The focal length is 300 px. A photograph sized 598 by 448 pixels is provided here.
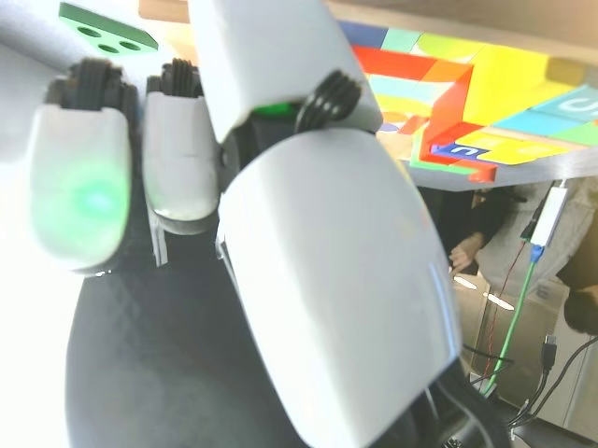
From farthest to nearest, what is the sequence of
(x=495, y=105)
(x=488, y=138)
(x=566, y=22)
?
(x=488, y=138) → (x=495, y=105) → (x=566, y=22)

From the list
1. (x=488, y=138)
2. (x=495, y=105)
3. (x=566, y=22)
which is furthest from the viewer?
(x=488, y=138)

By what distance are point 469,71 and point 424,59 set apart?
0.026 m

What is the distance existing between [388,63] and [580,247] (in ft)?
4.671

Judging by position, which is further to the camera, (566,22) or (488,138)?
(488,138)

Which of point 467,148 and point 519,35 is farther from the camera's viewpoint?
point 467,148

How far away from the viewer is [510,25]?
87mm

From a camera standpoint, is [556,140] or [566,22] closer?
[566,22]

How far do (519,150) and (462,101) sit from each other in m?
0.062

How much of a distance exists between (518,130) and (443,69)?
0.172 ft

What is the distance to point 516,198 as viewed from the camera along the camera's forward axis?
1073 mm

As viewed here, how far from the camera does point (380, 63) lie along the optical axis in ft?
0.554

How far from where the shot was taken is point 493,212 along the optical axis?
110.4cm

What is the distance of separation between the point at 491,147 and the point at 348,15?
14.4cm

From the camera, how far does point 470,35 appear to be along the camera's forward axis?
0.094m

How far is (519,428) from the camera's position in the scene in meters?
0.472

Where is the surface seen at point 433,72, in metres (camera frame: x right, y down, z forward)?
(0.076, -0.097, 0.167)

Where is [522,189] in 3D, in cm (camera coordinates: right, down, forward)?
(80.9, -18.4, 105.5)

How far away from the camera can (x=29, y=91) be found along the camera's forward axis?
0.253m

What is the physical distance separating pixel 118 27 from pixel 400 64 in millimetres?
171

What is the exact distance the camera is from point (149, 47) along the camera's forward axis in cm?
18.4

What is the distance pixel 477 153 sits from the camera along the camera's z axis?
213 millimetres

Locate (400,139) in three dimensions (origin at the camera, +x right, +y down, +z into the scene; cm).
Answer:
(9.9, -10.1, 29.6)
